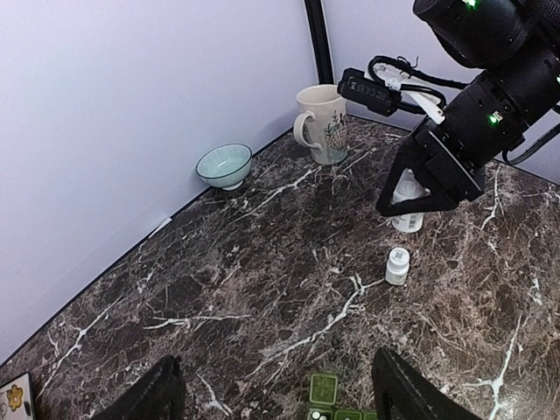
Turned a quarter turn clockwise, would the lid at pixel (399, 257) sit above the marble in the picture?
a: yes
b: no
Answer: b: no
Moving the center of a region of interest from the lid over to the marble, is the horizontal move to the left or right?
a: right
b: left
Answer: b: left
